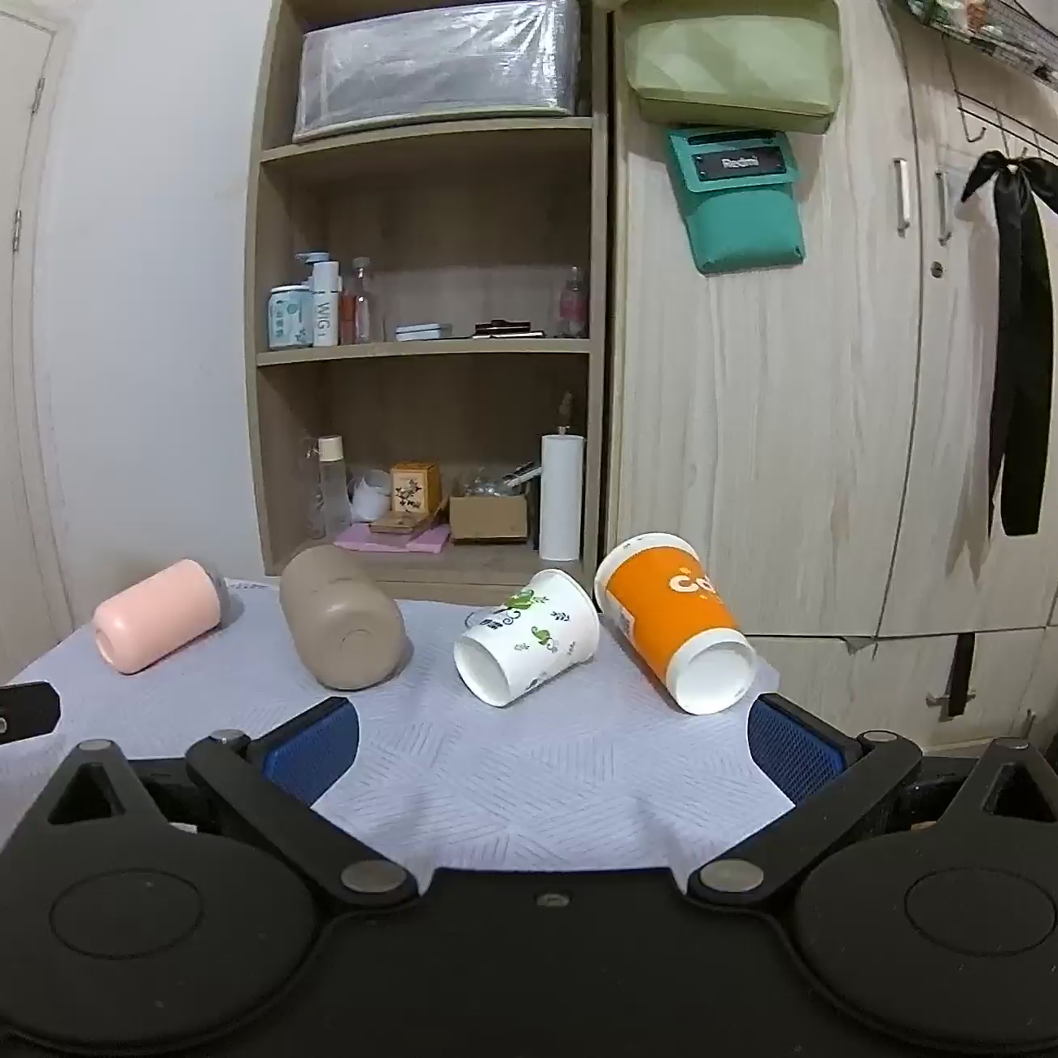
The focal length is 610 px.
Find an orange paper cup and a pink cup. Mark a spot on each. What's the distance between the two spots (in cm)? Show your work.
Orange paper cup: pixel (650, 582), depth ≈ 42.5 cm
Pink cup: pixel (158, 615), depth ≈ 39.3 cm
Gap in the image plane ≈ 37.2 cm
Depth gap = 42.5 - 39.3 = 3.2 cm
Straight-line distance = √(gap in the image plane² + depth gap²) = √(37.2² + 3.2²) = 37.3 cm
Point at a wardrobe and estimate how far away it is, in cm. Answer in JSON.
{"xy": [800, 420], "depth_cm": 67.1}
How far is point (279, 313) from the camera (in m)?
0.729
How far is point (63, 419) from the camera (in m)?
1.114
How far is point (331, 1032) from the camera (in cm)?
3.5
